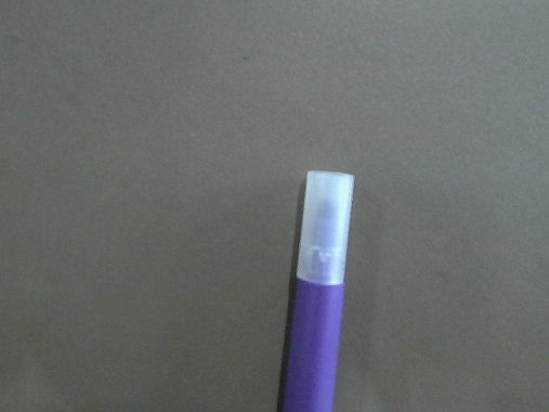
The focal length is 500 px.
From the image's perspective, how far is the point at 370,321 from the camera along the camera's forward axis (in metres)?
0.174

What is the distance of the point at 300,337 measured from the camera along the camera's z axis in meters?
0.163

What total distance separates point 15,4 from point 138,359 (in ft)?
0.420

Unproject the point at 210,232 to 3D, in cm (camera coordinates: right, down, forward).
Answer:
(-2.2, 0.9, 17.0)

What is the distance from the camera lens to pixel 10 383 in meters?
0.166

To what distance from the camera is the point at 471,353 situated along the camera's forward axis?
17.7 cm

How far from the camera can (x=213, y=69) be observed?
0.558ft

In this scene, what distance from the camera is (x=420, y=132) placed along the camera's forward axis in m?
0.175

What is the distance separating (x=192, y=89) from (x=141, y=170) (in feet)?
0.108

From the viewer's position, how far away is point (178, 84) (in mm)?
169

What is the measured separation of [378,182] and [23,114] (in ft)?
0.406

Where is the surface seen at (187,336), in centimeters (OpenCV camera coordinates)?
(-2.9, 4.4, 17.0)

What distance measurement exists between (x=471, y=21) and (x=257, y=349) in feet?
0.446

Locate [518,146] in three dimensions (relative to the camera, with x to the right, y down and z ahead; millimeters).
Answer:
(85, -21, 177)

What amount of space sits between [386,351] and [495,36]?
0.116 meters

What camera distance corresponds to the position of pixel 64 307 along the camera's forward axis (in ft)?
0.548

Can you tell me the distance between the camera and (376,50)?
0.174 metres

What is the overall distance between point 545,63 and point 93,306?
177 mm
